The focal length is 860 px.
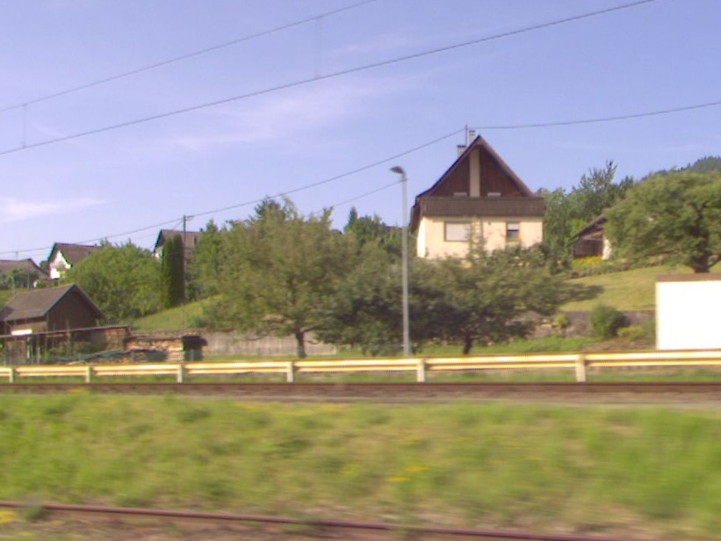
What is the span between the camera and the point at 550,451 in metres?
8.68

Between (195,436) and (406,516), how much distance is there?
4389mm

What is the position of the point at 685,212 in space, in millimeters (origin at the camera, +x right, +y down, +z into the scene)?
(15250, -2660, 39458)

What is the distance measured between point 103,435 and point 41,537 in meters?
5.73

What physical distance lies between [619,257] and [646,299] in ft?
8.70

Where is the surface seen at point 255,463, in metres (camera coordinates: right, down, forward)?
(-1.25, 2.23, 10.41)

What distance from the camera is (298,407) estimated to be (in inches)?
490

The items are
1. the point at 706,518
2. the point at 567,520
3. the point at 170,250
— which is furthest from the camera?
the point at 170,250

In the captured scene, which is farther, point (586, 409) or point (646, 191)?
point (646, 191)

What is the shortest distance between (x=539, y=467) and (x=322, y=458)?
274 cm

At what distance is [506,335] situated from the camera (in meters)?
43.2

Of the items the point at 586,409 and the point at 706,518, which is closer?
the point at 706,518

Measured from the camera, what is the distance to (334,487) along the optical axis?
9392 millimetres

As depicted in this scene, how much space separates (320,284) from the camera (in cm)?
3337

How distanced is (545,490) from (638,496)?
2.97ft

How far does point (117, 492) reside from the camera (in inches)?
401

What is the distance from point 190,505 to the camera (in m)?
9.79

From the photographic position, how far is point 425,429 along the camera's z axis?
10155 millimetres

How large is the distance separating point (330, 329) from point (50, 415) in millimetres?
19703

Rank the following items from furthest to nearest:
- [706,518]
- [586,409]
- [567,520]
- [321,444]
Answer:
[321,444], [586,409], [567,520], [706,518]

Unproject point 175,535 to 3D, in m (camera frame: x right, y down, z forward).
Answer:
(-1.69, 2.35, 8.00)

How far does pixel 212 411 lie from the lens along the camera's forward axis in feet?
40.8

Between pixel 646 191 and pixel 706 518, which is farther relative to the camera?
pixel 646 191
